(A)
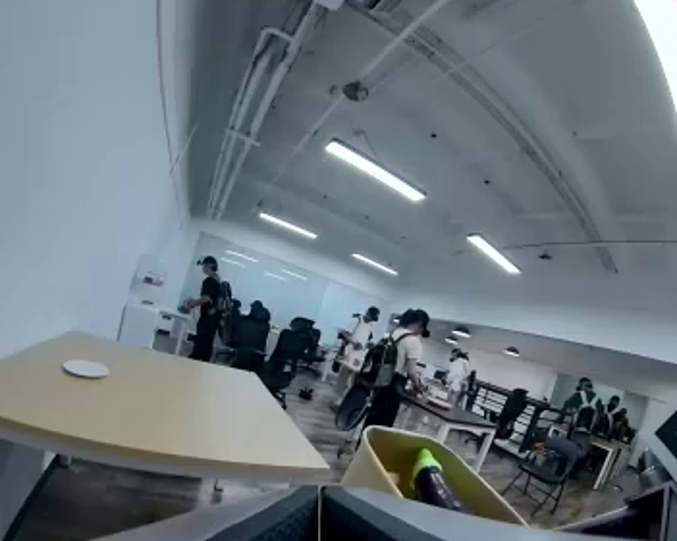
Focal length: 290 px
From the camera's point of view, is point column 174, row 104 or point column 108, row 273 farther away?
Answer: point column 174, row 104
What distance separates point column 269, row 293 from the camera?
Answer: 5.42 m
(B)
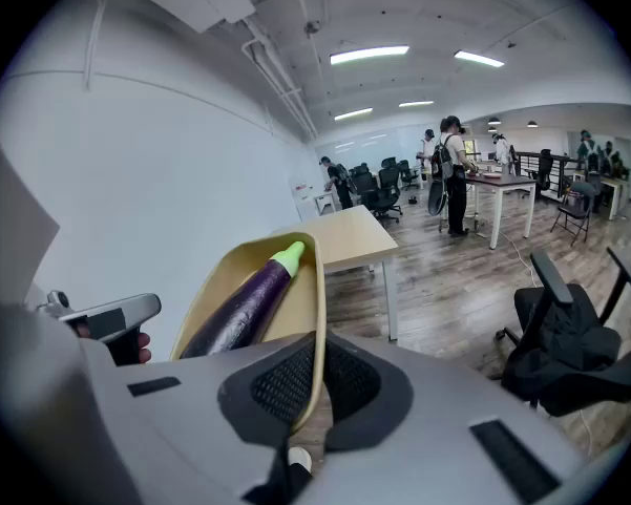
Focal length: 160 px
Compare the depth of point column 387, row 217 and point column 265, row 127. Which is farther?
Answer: point column 387, row 217
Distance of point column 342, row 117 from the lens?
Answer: 3.77 m
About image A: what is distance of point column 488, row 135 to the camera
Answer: 2.92 m
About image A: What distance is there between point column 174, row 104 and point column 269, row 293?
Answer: 4.02 m
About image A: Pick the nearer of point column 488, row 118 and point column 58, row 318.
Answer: point column 58, row 318
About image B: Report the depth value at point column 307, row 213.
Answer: 2.67 m
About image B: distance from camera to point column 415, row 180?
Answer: 4.54 m
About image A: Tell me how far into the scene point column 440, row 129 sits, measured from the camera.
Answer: 3.17 m
